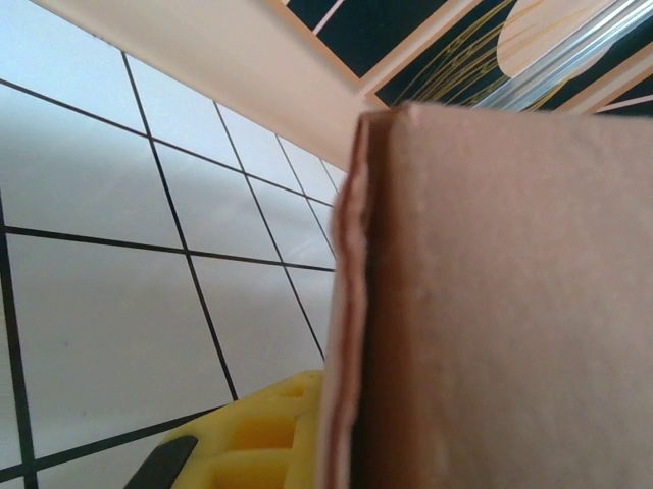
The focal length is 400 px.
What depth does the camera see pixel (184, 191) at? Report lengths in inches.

11.5

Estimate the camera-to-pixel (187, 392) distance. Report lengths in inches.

7.9

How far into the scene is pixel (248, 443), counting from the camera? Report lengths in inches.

2.8

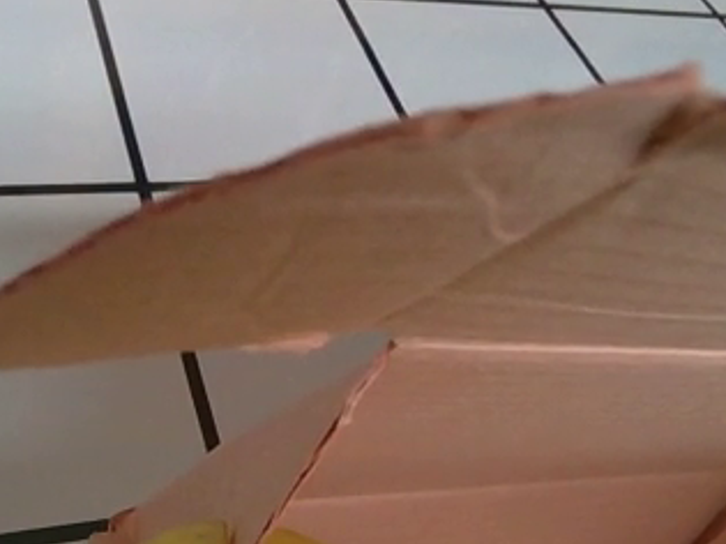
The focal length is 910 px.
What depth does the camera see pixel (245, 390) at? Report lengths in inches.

9.1

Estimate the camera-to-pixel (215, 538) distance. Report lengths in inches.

3.5

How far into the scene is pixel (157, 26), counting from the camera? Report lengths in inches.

12.1

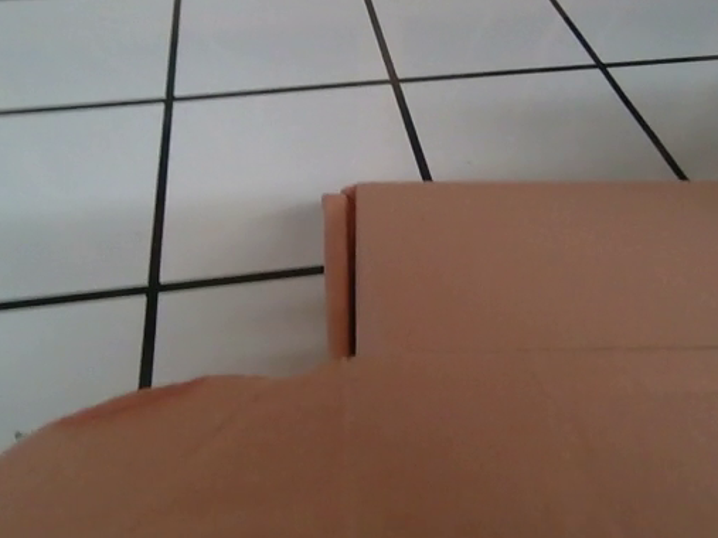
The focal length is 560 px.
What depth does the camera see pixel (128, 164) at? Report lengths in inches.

8.4

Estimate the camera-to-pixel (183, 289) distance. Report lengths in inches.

7.1

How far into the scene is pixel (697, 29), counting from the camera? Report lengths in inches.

11.1

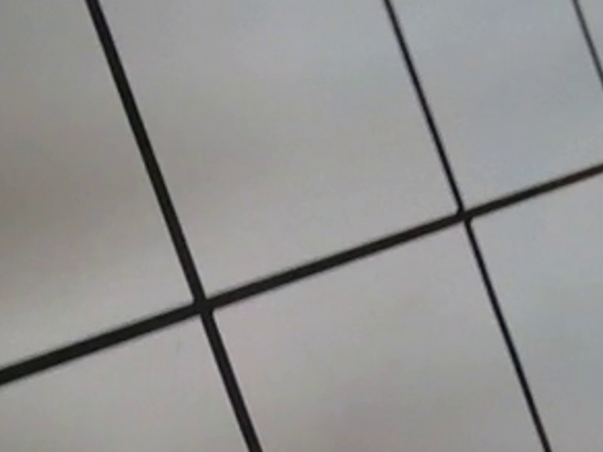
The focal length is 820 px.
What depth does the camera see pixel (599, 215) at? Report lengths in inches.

11.9

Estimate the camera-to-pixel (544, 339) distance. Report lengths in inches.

10.5

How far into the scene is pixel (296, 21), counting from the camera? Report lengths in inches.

9.4

